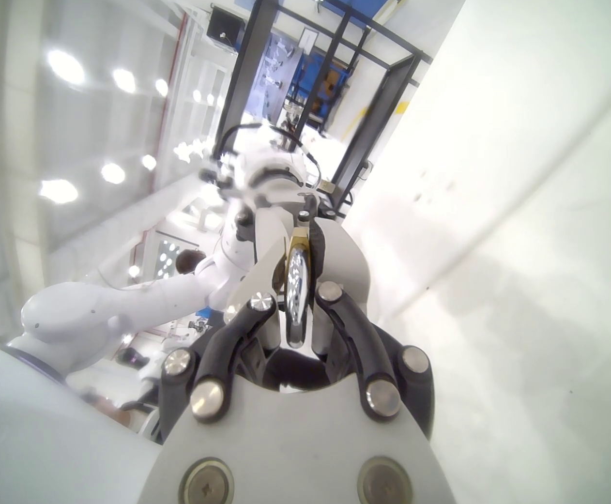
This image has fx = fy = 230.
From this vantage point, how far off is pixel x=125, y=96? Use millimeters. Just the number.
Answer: 3374
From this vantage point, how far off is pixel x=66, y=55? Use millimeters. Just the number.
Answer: 2343
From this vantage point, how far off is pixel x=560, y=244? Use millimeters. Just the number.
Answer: 144
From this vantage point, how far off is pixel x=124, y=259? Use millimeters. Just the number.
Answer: 4691
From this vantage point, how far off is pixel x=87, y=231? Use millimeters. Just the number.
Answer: 3794
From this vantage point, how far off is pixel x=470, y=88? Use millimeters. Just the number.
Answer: 263
